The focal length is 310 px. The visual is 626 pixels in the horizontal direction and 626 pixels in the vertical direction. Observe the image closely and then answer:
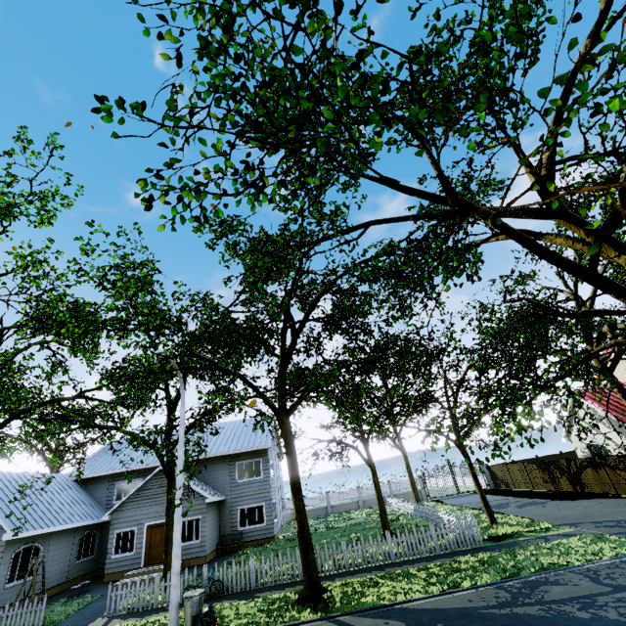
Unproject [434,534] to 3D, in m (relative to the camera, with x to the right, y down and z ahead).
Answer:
(5.39, 9.80, 13.84)

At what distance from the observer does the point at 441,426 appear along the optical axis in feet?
21.5

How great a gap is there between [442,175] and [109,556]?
1045 inches

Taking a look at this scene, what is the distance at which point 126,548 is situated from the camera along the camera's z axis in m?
19.3

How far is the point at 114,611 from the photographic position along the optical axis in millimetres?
12742

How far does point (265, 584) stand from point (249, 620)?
11.2 feet

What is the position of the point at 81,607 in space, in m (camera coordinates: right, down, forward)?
(-10.53, 13.43, 14.25)

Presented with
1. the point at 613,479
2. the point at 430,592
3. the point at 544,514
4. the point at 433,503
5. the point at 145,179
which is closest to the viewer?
the point at 145,179

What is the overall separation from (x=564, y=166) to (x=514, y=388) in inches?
175

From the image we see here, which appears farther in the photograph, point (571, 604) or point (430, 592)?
point (430, 592)

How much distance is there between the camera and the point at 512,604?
830 cm

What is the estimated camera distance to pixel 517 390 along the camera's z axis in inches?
239

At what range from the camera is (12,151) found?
376 inches

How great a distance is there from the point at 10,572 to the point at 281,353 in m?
17.4

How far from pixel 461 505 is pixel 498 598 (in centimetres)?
2066

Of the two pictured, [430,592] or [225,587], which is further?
[225,587]

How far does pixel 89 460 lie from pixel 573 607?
31135 millimetres

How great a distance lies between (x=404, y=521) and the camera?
20453mm

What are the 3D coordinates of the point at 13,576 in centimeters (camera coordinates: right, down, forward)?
(-1486, 1307, 1552)

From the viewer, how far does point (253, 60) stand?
3090 mm

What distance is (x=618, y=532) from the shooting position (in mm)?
12562

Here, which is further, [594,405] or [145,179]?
[594,405]

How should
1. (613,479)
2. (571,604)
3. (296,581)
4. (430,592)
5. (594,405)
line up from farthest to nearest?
(594,405) → (613,479) → (296,581) → (430,592) → (571,604)
